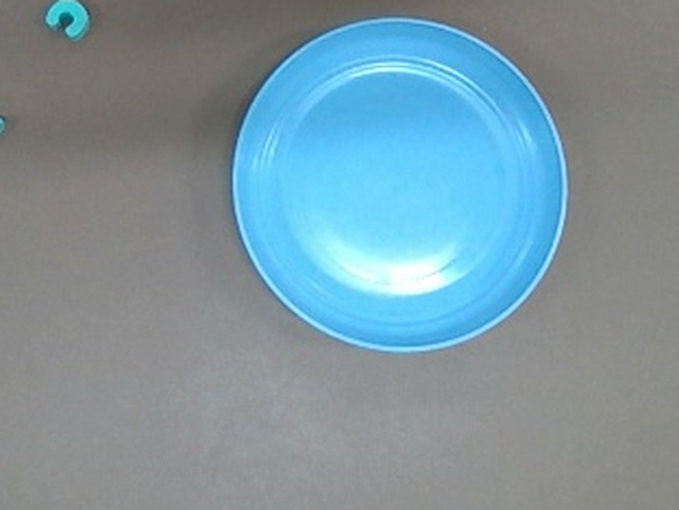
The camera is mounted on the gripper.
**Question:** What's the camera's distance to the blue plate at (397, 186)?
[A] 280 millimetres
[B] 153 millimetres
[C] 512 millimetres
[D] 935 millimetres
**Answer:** C

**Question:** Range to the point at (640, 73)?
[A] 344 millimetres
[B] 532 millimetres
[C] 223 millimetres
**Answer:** B

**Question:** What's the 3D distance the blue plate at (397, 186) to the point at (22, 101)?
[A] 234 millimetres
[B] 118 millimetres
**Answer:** A

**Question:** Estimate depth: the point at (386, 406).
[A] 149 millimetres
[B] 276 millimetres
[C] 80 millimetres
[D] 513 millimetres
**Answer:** D

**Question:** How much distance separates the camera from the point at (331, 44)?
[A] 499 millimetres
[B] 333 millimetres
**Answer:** A

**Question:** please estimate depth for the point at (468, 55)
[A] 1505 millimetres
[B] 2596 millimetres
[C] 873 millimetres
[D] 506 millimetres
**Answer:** D

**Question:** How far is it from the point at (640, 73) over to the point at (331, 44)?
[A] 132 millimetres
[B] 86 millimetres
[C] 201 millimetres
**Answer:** C

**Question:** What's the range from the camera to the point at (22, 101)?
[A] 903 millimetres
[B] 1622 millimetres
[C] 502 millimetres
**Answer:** C

